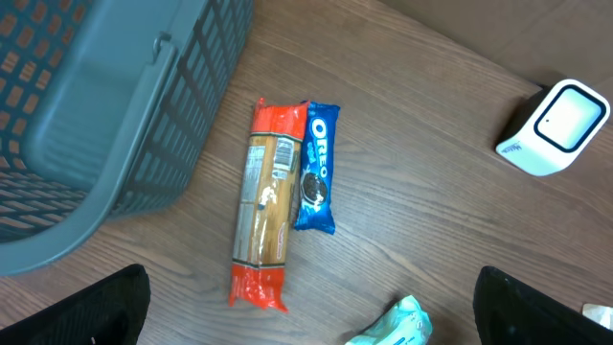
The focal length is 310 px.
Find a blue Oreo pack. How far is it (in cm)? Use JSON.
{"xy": [316, 218], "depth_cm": 44.2}
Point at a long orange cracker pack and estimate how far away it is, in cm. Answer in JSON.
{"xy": [280, 121], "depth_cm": 44.3}
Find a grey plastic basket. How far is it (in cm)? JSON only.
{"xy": [118, 67], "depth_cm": 47.2}
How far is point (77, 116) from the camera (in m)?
0.45
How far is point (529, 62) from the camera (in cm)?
50.7
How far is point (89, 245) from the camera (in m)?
0.44
